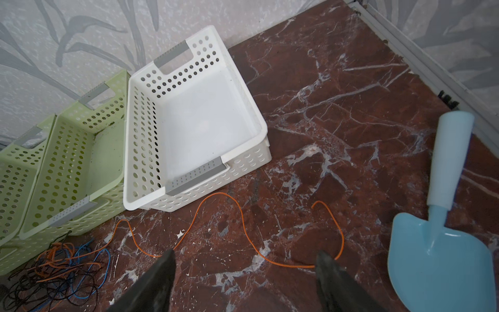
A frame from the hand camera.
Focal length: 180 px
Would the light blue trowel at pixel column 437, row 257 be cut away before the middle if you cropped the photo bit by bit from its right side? yes
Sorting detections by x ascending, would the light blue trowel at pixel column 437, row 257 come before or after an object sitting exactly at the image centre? after
